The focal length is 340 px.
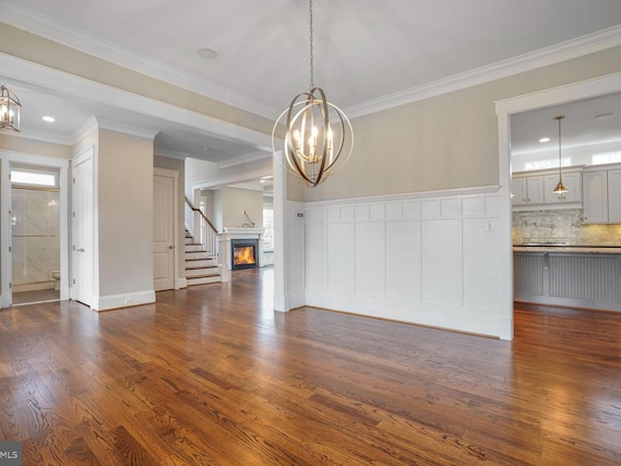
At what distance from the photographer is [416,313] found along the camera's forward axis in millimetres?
4469

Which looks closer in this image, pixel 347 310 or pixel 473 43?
pixel 473 43

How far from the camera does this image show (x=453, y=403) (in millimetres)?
2351

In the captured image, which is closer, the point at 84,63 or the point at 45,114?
the point at 84,63

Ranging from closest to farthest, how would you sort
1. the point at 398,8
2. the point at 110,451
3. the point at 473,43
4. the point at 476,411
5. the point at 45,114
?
1. the point at 110,451
2. the point at 476,411
3. the point at 398,8
4. the point at 473,43
5. the point at 45,114

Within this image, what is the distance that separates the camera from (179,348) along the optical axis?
3.40m

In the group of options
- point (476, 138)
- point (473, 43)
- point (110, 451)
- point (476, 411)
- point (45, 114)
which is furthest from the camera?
point (45, 114)

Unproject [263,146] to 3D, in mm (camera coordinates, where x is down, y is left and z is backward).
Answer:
(-1302, 713, -5032)

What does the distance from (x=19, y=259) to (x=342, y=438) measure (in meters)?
8.21

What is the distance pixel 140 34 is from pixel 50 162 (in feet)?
13.6

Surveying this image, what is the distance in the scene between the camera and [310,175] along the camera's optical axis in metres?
5.65

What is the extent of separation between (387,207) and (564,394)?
9.21 ft

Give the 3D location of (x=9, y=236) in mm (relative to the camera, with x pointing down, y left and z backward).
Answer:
(54, 4970, -5309)

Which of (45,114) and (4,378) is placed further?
(45,114)

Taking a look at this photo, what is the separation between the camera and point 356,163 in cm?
510

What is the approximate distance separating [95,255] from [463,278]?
17.1ft

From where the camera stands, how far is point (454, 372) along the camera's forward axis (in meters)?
2.89

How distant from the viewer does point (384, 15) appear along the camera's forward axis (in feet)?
9.65

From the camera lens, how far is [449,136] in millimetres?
4266

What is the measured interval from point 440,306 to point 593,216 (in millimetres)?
4649

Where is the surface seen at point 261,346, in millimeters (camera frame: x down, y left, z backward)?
(1189, 518, -3492)

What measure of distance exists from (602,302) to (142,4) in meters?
7.05

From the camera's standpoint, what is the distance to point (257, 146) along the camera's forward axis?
5015 millimetres
